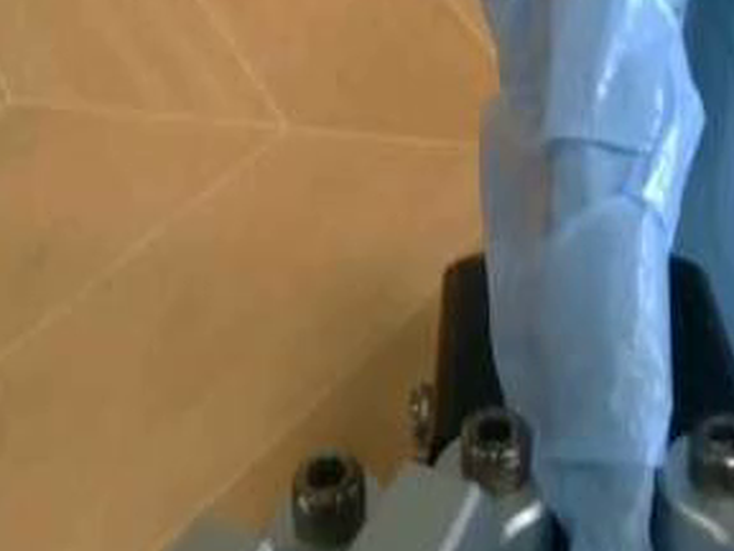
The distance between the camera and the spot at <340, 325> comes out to 0.518 m.
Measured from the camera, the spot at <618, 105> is 0.076 m away.
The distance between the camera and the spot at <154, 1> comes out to 0.643 m.
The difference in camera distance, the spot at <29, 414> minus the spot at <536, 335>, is 0.435 m.
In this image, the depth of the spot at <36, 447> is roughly 0.515 m.
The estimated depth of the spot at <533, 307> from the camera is 0.088 m.
